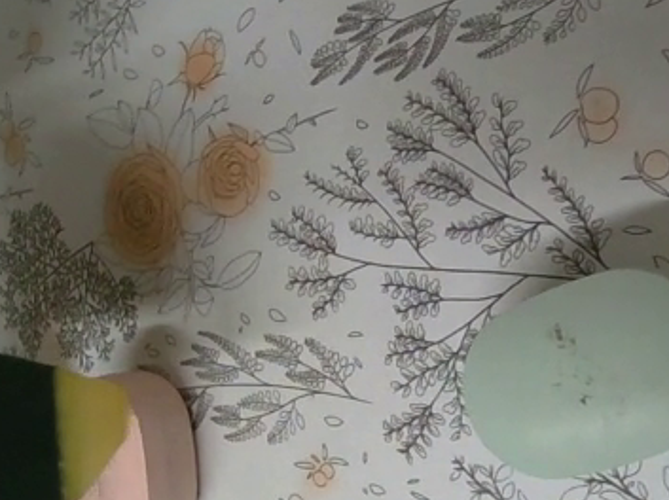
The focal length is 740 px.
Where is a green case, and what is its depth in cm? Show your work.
Pixel: (597, 370)
Opposite edges: (564, 285), (630, 462)
Size in the image = √((630 - 564)² + (462 - 285)²) = 189 px
Physical size ≈ 3.9 cm
Distance from the camera = focal length × physical size / size in the image = 740 × 3.9 / 189 = 15.3 cm
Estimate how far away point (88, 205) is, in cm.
27.1
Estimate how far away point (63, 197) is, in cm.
27.7
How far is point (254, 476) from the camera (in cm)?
23.5
